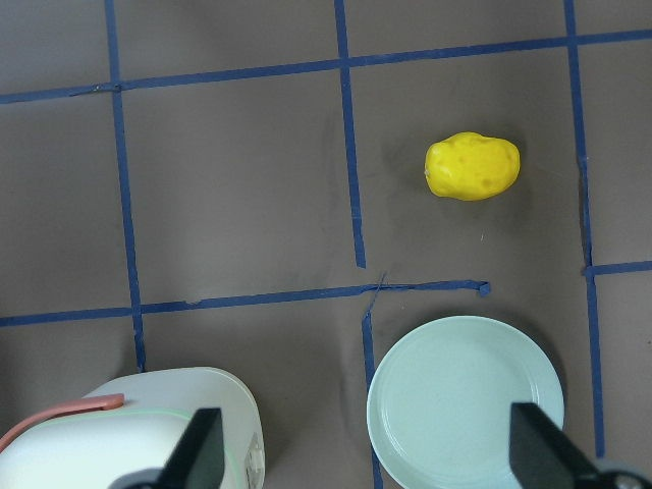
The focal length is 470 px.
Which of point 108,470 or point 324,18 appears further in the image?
point 324,18

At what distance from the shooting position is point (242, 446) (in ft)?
1.274

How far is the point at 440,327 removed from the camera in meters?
0.476

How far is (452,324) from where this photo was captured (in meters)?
0.474

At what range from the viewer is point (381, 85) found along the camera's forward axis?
483 mm

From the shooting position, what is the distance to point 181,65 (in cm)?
48.9

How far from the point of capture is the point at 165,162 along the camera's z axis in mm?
494

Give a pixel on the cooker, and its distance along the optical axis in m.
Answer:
[133, 434], 0.330 m

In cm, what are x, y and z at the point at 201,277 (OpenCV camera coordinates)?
(-13.8, 3.8, 49.8)

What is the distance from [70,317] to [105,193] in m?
0.139

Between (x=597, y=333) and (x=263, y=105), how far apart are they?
1.375 feet

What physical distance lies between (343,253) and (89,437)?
27.5 centimetres

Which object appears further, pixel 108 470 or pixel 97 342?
pixel 97 342

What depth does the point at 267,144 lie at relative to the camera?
49.0 cm

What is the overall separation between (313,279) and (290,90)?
0.650 ft

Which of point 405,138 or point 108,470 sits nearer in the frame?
point 108,470

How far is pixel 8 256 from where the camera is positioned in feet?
1.658

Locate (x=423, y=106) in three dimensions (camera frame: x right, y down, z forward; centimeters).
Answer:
(9.3, -13.8, 48.3)
